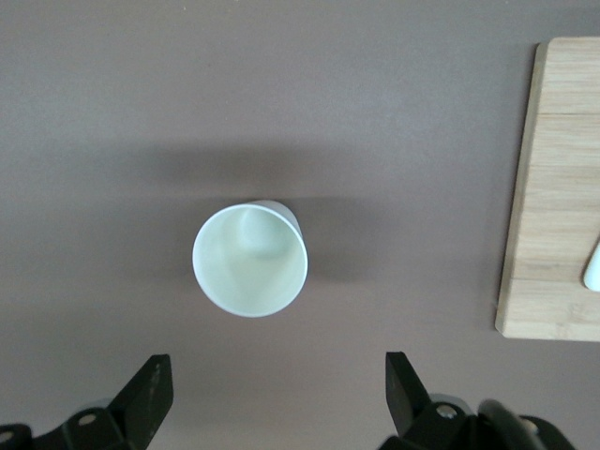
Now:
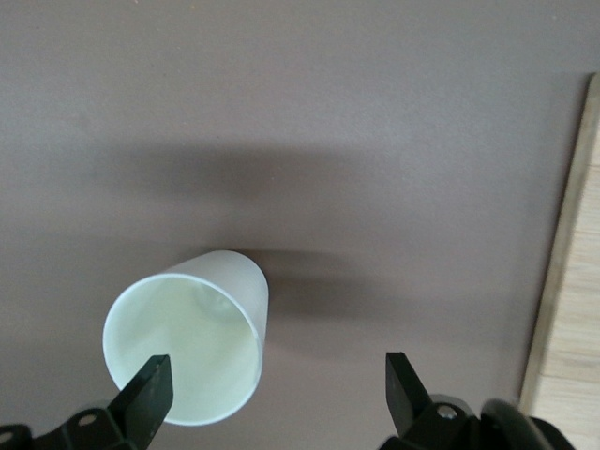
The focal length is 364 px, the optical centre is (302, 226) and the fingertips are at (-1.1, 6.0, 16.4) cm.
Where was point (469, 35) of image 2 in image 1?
[443, 19]
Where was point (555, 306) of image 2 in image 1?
[519, 224]
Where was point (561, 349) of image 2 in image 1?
[525, 257]
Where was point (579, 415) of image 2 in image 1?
[541, 307]
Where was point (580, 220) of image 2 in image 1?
[533, 156]
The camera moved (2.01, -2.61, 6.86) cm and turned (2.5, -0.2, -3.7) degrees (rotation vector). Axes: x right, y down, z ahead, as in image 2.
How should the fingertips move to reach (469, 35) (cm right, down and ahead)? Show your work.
Same point in image 1: (443, 19)
Lens distortion: small
Corrected for the turn = (443, 19) rotated by (-2.5, 0.2, 3.7) degrees = (454, 49)
Disparity in x = 454 - 469 = -15 px
Pixels from centre = 454 - 302 = 152 px
Depth = (focal length * move right - pixels from centre * move ahead) / disparity = (364 * 2.01 - 152 * 6.86) / (-15) = (731.64 - 1042.72) / (-15) = -311.08 / (-15) = 20.7 cm
Right of the camera ~ 9.6 cm
Down from the camera ~ -11.0 cm
From the fingertips = (right, down, depth) - fingertips = (9.6, -11.0, 20.7) - (-1.1, 6.0, 16.4) = (10.7, -17.0, 4.3) cm
Between the fingers? no
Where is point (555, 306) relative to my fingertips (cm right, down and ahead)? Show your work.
Same point in image 1: (519, 224)
Lens distortion: small
Corrected for the turn = (519, 224) rotated by (-2.5, 0.2, 3.7) degrees = (520, 254)
Disparity in y = 254 - 306 = -52 px
Pixels from centre = 254 - 226 = 28 px
Depth = (focal length * move down - pixels from centre * move ahead) / disparity = (364 * (-2.61) - 28 * 6.86) / (-52) = (-950.04 - 192.08) / (-52) = -1142.12 / (-52) = 22.0 cm
Right of the camera ~ 15.5 cm
Down from the camera ~ 4.9 cm
From the fingertips = (right, down, depth) - fingertips = (15.5, 4.9, 22.0) - (-1.1, 6.0, 16.4) = (16.6, -1.1, 5.6) cm
Between the fingers? no
